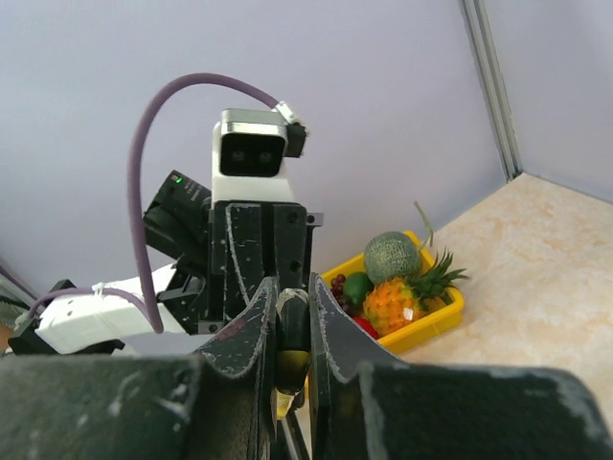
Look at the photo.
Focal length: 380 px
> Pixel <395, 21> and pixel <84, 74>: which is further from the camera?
pixel <395, 21>
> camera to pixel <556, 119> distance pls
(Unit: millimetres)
712 mm
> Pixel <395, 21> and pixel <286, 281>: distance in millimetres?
659 mm
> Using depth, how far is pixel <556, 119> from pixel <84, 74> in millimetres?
844 mm
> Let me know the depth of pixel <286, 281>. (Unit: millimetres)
233 mm
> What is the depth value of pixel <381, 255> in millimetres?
720 mm
